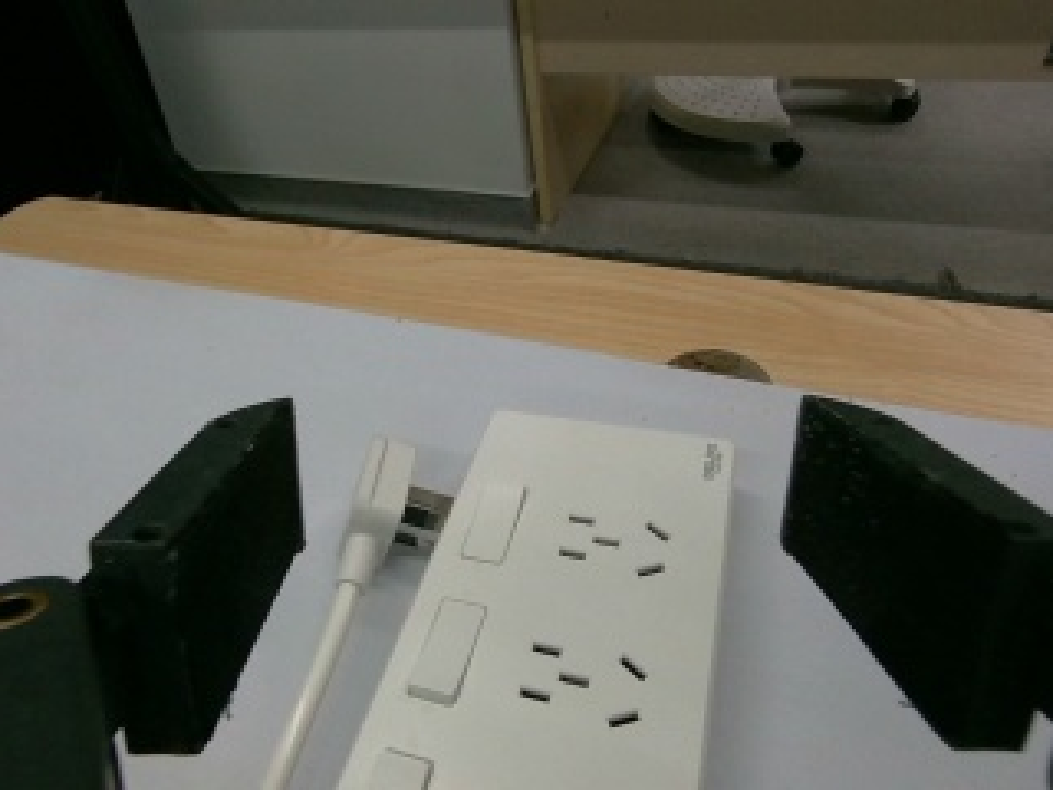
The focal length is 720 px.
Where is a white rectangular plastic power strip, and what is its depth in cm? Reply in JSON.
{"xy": [544, 692], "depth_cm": 18.6}
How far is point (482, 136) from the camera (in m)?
1.494
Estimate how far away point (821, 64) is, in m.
1.190
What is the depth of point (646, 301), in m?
0.371
